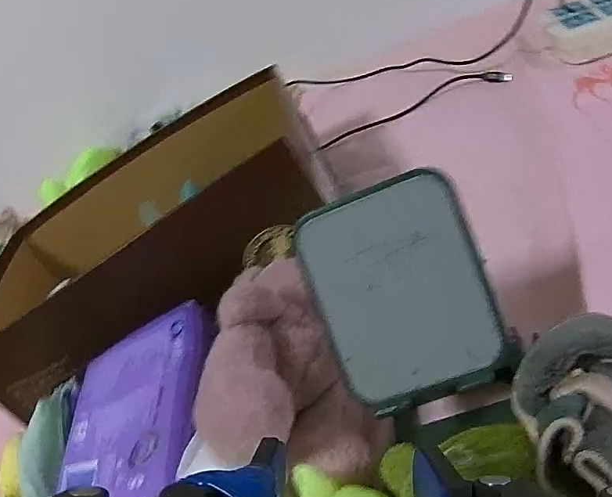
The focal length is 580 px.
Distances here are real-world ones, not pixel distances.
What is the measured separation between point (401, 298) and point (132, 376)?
0.613 feet

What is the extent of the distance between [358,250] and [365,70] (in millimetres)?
540

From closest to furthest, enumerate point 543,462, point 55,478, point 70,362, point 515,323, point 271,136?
1. point 543,462
2. point 515,323
3. point 55,478
4. point 70,362
5. point 271,136

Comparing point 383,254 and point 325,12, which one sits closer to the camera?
point 383,254

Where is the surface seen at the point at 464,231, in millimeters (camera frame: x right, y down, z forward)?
(60, -7, 218)

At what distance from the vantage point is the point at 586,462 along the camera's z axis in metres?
0.175

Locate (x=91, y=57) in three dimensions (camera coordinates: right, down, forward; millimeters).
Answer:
(-313, -281, 776)

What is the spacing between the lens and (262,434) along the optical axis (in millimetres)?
213

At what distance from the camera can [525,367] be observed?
0.216 metres

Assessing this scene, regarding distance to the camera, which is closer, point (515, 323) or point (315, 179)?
point (515, 323)

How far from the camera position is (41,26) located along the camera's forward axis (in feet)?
2.457

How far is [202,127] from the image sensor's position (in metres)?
0.535

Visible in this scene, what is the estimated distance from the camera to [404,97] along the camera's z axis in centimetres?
60.2

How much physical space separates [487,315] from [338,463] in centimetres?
8.9

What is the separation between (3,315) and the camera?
48.1 centimetres

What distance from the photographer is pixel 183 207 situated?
354 millimetres

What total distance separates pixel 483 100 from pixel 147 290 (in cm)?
34.2

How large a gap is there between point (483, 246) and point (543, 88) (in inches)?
7.98

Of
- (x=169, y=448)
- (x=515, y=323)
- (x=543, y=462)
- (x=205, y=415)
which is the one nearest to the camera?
(x=543, y=462)

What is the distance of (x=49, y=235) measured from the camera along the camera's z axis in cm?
57.7

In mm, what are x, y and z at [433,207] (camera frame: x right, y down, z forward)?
(49, -16, 221)

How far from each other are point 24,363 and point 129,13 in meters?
0.527

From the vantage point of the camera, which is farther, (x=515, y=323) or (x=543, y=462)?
(x=515, y=323)
